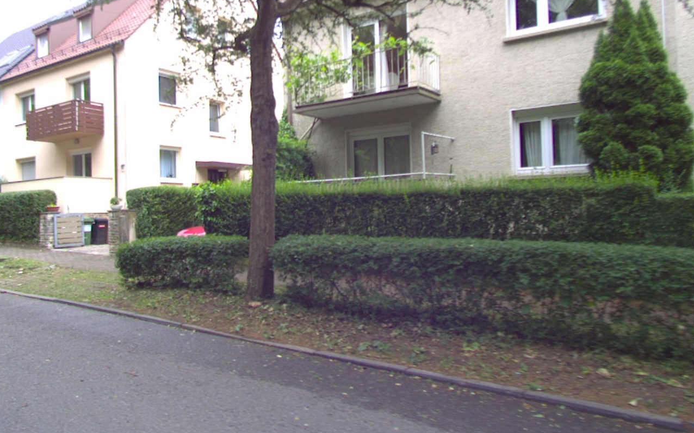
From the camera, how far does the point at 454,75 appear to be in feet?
41.2

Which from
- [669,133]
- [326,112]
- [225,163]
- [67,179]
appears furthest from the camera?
[225,163]

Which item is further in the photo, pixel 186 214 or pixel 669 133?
pixel 186 214

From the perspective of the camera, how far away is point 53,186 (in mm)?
17545

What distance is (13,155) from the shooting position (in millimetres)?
22587

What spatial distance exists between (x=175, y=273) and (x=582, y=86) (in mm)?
8583

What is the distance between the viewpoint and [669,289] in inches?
188

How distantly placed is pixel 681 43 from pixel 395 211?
5.94 m

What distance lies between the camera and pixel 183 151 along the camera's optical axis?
68.3ft

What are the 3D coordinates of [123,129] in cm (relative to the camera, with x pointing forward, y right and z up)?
(1849, -797, 303)

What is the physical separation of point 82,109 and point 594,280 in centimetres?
1819

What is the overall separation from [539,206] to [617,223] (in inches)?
41.5

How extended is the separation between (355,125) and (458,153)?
2.78 m

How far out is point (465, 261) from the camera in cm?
556

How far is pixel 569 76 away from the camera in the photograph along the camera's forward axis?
449 inches

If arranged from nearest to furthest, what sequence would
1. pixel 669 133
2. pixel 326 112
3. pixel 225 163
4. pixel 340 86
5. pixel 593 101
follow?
pixel 669 133 → pixel 593 101 → pixel 340 86 → pixel 326 112 → pixel 225 163

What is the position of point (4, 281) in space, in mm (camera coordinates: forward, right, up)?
(10015, -6731, -1256)

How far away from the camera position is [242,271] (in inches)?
306

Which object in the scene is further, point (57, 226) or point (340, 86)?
point (57, 226)

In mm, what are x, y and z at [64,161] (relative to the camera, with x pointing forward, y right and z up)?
(20535, -11305, 2151)

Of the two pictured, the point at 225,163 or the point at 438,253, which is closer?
the point at 438,253

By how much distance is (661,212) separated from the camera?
798 centimetres

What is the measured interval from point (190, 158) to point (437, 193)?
1403cm
